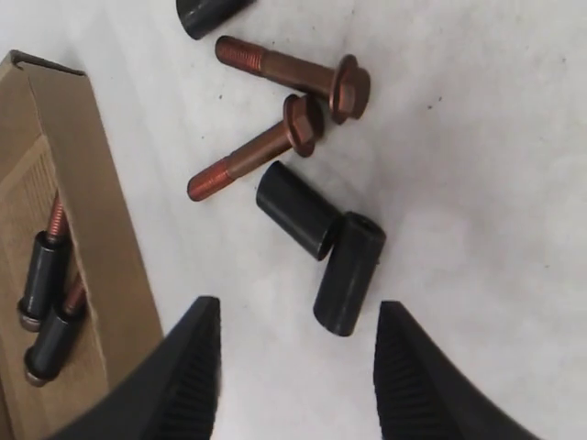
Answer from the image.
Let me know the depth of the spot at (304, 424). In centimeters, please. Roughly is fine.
19 cm.
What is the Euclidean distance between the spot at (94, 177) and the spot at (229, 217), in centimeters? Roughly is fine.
7 cm.
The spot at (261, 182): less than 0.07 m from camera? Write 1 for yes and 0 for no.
0
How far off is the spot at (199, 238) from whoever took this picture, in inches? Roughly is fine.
8 in.
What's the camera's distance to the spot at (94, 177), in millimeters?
214 mm.
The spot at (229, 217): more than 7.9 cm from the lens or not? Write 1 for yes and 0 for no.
1
